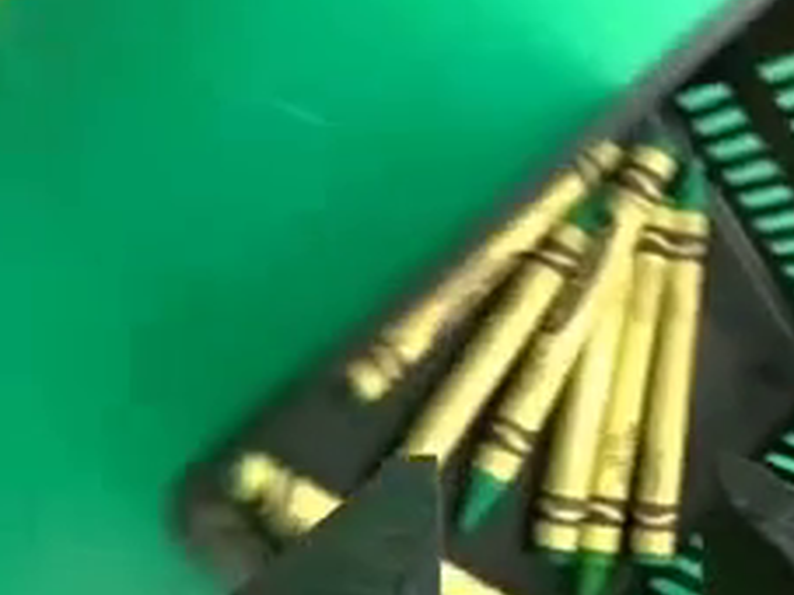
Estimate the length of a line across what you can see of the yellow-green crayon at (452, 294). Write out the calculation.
Actual span: about 6.2 cm
Edge pixels: (353, 392), (606, 145)
Span in pixels = sqrt((606 - 353)^2 + (392 - 145)^2) = 354 px
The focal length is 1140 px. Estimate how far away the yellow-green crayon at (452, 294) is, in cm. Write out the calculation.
Distance = focal length * actual span / span in pixels = 1140 * 6.2 / 354 = 20.0 cm
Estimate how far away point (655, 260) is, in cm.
25.1
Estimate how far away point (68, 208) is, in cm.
20.8
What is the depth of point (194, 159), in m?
0.218
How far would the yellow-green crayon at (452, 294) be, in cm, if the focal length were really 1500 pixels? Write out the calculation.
Distance = focal length * actual span / span in pixels = 1500 * 6.2 / 354 = 26.3 cm
